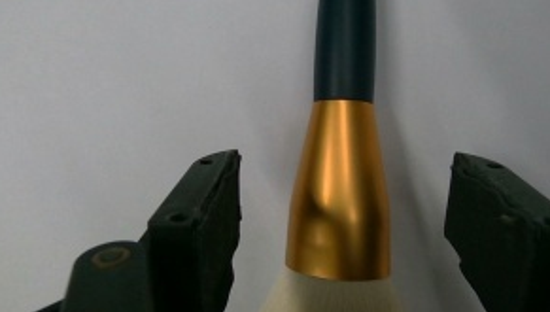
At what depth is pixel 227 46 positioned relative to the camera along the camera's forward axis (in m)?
0.131

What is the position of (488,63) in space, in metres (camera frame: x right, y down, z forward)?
(0.062, -0.027, 0.115)

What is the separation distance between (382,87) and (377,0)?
26 mm

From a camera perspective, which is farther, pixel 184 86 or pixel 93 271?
pixel 184 86

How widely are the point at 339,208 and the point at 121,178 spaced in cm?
7.7

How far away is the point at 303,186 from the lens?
112mm

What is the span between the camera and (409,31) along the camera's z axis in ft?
0.392

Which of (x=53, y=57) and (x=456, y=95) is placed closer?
(x=456, y=95)

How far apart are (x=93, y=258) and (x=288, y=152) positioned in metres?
0.073

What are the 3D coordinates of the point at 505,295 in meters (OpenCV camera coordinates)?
(0.042, 0.025, 0.072)

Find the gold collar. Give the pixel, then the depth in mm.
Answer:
(339,191), 105 mm

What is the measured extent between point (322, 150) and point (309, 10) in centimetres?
4.6

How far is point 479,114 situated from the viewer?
116 millimetres

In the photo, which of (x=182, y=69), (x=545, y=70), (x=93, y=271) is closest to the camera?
(x=93, y=271)

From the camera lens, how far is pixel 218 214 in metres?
0.079

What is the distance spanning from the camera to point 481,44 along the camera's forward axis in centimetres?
11.5

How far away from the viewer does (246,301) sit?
5.26 inches

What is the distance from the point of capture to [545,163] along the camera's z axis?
113 millimetres
